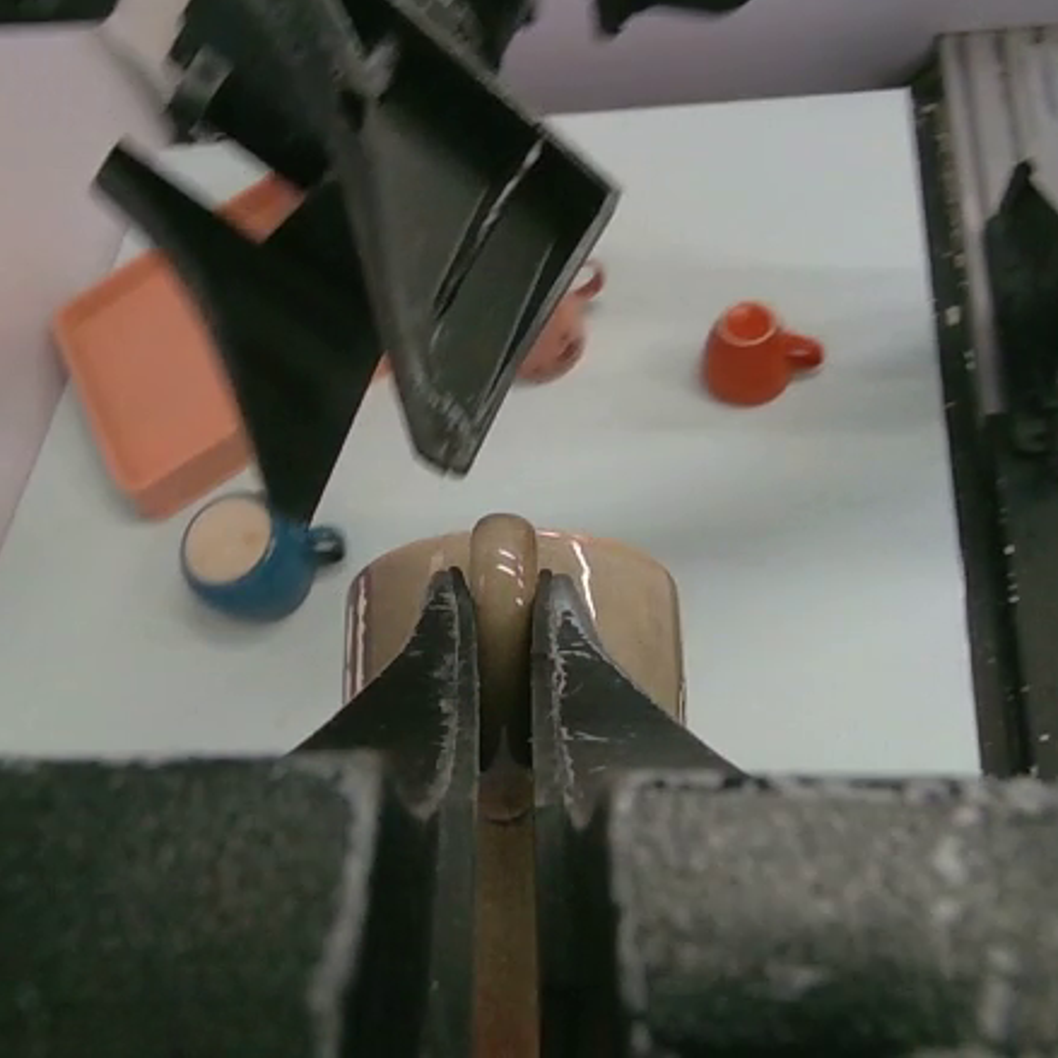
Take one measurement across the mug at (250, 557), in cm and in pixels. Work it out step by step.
Physical span ~ 9.2 cm
Opposite edges: (186, 529), (311, 585)
Apparent span = sqrt((311 - 186)**2 + (585 - 529)**2) = 137 px
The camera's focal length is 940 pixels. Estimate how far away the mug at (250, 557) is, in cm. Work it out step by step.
Distance from the camera = focal length * physical span / apparent span = 940 * 9.2 / 137 = 63.1 cm
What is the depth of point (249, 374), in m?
0.287
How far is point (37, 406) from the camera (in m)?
0.786
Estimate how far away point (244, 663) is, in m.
0.648
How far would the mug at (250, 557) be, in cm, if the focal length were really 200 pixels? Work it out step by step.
Distance from the camera = focal length * physical span / apparent span = 200 * 9.2 / 137 = 13.4 cm
